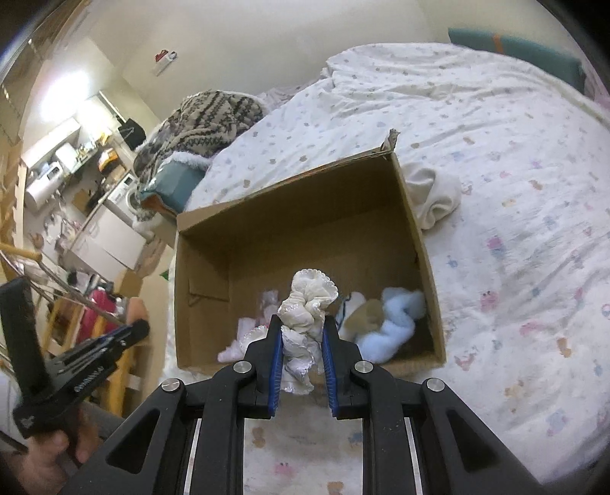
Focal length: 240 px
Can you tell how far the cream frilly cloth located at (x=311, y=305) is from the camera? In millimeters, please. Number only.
121

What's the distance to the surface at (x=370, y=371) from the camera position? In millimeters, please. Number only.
75

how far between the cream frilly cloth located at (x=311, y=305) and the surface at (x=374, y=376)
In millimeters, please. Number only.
56

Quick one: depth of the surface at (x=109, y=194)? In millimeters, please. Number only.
1956

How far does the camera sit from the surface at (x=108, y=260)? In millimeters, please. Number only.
1852

